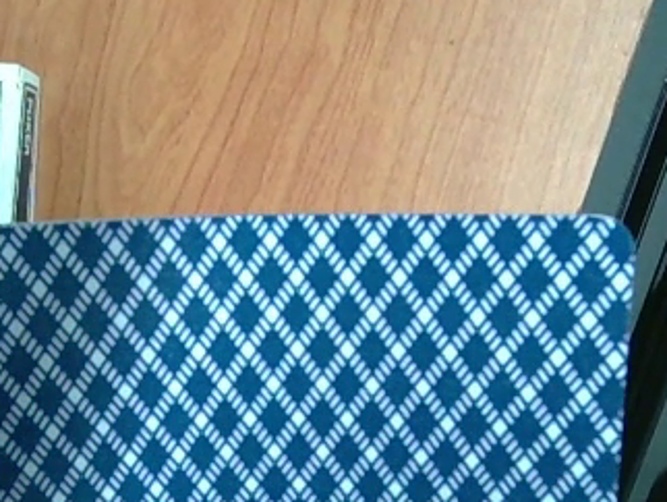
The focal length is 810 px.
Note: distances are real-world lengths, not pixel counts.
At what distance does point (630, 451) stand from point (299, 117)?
0.147 m

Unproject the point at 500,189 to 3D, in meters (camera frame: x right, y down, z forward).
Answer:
(0.048, -0.017, 0.247)

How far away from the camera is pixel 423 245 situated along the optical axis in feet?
0.222

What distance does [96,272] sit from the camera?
6.6 cm

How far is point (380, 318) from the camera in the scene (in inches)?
2.67

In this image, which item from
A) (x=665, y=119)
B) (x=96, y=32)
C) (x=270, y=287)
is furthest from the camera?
(x=665, y=119)

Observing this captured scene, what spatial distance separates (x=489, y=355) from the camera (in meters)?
0.068

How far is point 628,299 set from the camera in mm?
68

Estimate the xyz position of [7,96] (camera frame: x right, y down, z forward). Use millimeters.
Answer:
(-90, -43, 219)

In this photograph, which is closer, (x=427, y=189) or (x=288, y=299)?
(x=288, y=299)

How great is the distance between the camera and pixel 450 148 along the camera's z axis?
0.246 meters

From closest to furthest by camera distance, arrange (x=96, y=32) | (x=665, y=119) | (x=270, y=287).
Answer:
1. (x=270, y=287)
2. (x=96, y=32)
3. (x=665, y=119)

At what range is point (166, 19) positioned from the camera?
9.45 inches

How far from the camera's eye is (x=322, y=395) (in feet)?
0.222

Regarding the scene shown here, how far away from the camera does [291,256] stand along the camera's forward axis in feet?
0.221

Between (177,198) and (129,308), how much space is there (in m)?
0.179

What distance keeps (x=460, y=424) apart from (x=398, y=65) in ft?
0.619

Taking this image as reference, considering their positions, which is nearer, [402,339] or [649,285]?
[402,339]

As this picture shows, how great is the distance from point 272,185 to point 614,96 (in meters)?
0.102

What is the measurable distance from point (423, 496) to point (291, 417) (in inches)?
0.52

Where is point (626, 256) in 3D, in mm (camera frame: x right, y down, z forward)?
(23, 1, 68)

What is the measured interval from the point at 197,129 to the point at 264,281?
0.182 m

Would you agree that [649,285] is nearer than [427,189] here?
No
